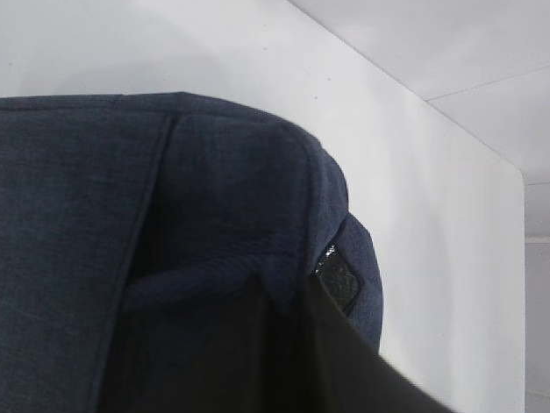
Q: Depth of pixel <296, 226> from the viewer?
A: Its depth is about 4.6 in.
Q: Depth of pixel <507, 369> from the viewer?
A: Its depth is about 27.0 in.
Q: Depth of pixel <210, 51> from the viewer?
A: Its depth is about 14.4 in.
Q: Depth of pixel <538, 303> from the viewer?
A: Its depth is about 44.0 in.
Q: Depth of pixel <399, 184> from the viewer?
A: Its depth is about 21.0 in.
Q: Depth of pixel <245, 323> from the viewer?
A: Its depth is about 3.6 in.
